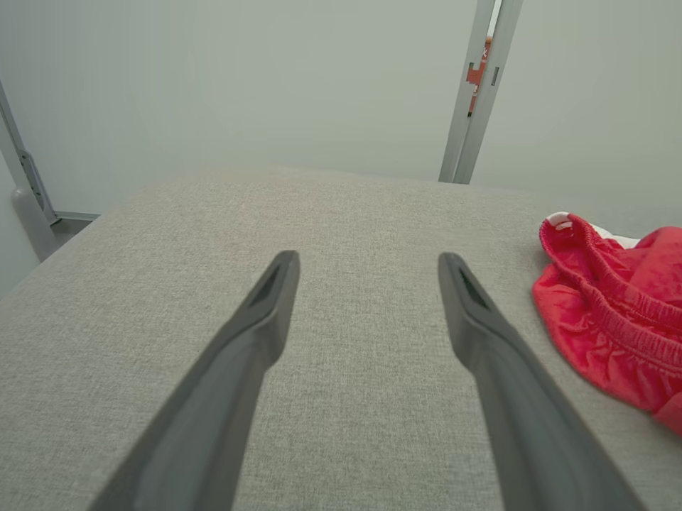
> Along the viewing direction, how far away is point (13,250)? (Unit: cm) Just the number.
64.0
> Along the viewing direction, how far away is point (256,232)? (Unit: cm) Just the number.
34.0
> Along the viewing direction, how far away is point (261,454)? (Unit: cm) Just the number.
18.4
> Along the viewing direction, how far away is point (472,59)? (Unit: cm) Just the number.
65.3
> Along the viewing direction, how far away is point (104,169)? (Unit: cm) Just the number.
82.6
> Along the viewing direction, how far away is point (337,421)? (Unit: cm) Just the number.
19.8
